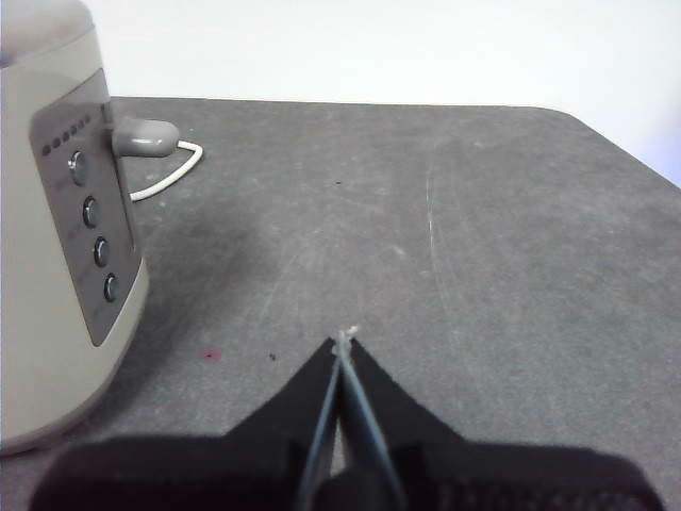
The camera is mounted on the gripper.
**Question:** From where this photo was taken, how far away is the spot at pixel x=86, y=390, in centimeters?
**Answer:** approx. 22cm

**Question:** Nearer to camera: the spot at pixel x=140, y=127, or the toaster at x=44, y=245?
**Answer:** the toaster at x=44, y=245

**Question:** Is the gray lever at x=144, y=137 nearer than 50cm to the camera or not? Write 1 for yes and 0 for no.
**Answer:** 1

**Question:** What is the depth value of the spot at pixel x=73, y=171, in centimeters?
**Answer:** approx. 20cm

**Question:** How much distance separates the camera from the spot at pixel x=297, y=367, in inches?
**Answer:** approx. 11in

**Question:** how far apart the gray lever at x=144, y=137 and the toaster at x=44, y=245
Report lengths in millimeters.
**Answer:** approx. 69mm

